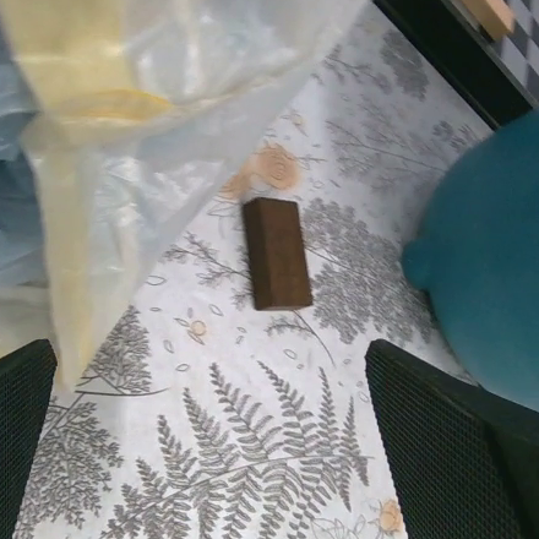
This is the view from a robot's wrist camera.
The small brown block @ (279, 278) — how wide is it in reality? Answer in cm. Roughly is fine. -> Roughly 3cm.
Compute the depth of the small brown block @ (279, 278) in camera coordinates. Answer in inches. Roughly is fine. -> Estimated at 11in.
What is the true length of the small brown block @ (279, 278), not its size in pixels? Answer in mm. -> Around 61mm long.
